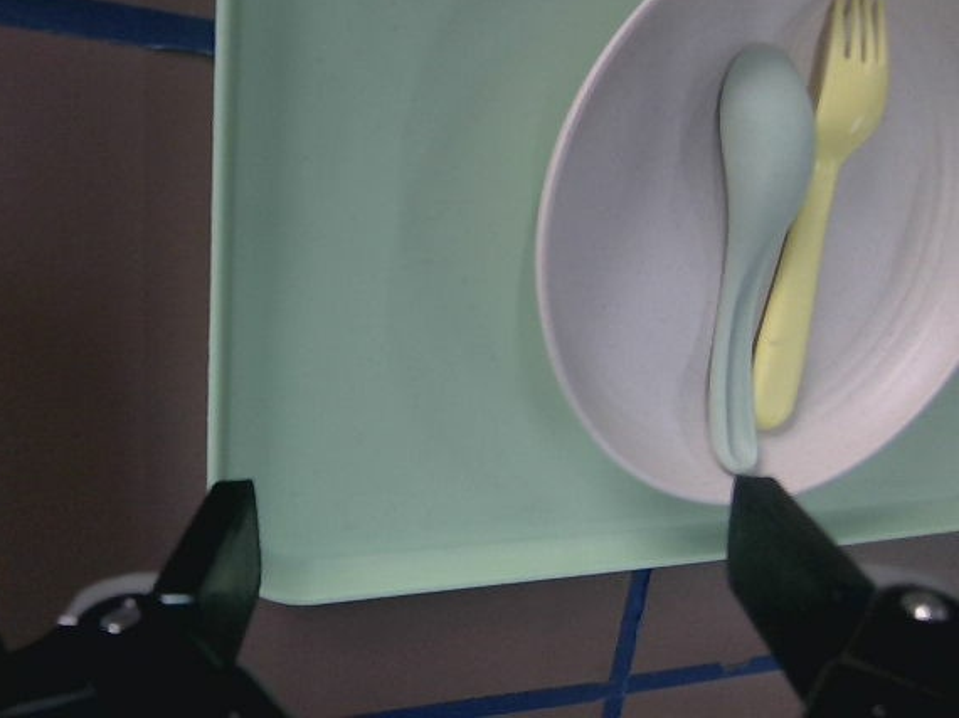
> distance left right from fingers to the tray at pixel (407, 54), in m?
0.021 m to the left
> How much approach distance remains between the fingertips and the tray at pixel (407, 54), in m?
0.091 m
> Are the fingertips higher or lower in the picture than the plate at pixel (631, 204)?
Lower
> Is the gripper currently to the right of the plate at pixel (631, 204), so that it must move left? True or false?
False
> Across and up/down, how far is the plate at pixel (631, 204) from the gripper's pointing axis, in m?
0.051 m to the right and 0.052 m up
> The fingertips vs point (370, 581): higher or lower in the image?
Higher
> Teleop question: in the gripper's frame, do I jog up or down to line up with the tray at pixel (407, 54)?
Up
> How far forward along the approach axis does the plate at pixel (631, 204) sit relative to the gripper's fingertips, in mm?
116 mm
